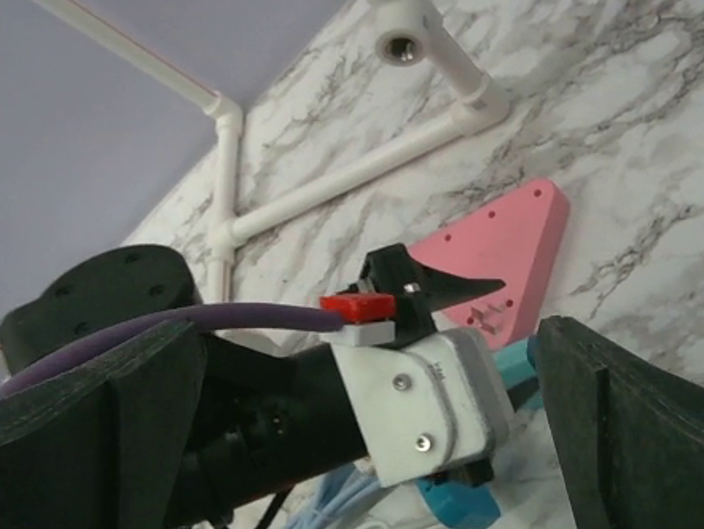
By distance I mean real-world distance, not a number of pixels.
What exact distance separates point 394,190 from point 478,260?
157 mm

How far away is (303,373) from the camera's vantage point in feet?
0.909

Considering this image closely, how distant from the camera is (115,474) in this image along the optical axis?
0.107m

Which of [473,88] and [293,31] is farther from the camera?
[293,31]

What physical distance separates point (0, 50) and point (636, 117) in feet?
2.178

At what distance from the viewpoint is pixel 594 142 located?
478 millimetres

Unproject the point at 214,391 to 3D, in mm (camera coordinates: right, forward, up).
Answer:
(-54, 250, -50)

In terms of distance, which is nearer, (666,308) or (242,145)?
(666,308)

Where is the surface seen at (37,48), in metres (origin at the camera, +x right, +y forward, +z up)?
(-0.353, 0.715, 0.243)

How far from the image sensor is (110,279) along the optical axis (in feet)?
0.780

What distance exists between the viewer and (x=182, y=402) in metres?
0.140

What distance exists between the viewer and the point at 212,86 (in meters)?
0.812

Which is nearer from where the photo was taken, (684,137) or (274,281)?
(684,137)

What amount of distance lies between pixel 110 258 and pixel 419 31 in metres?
0.268

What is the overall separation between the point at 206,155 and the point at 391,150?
37.2 centimetres

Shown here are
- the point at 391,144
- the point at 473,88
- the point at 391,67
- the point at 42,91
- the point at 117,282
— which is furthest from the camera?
the point at 42,91

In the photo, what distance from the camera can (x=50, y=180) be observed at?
85.0 centimetres

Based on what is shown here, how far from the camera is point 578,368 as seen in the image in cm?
11.3

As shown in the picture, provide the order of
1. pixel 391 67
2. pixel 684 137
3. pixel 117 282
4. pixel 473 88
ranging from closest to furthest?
pixel 117 282 < pixel 684 137 < pixel 473 88 < pixel 391 67

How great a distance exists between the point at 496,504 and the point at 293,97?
54.8 cm

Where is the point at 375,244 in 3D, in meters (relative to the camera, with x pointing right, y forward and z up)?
(0.023, 0.602, 0.019)

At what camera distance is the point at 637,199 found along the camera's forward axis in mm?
440

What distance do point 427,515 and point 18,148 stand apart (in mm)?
667
